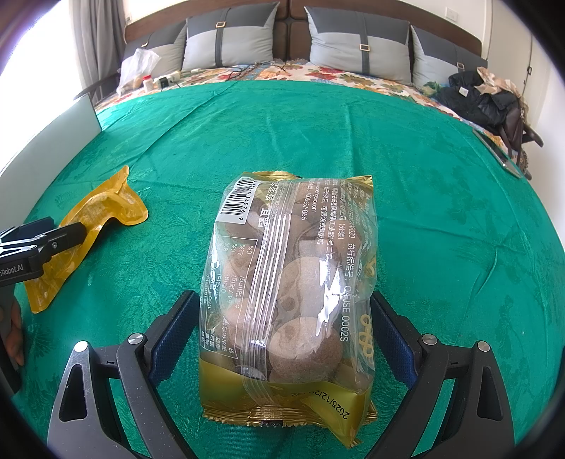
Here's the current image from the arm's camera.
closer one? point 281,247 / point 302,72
Point 281,247.
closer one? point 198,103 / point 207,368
Point 207,368.
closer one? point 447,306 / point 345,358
Point 345,358.
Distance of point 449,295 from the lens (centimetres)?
Approx. 11.2 cm.
